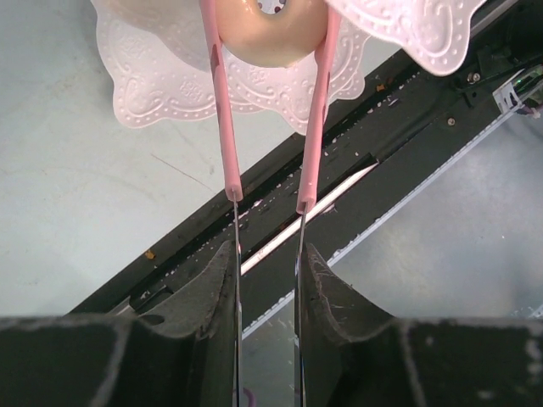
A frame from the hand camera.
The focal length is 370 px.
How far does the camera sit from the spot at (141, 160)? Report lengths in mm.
361 mm.

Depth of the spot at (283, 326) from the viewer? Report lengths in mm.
459 mm.

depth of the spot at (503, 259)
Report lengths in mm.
543 mm.

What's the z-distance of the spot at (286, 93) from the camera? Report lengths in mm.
249 mm.

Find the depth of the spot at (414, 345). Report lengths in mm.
34 mm.

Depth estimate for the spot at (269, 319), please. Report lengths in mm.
450 mm.

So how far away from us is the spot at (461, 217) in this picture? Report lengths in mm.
495 mm.

